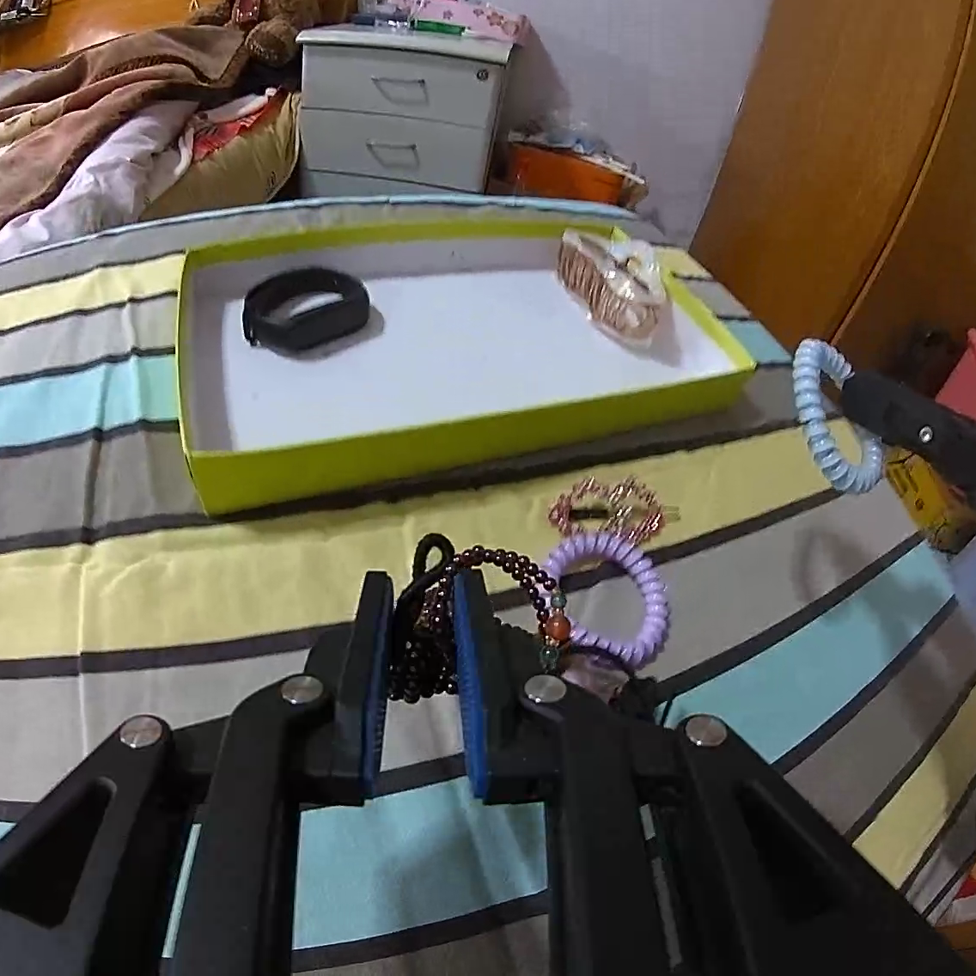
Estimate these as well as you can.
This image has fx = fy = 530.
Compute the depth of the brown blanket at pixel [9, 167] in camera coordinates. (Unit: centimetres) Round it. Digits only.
57
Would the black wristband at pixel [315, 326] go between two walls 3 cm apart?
No.
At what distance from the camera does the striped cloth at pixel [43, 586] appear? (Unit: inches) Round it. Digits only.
6
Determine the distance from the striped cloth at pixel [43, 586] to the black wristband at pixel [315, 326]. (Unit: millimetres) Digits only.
166
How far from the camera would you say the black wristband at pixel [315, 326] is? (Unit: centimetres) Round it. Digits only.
24
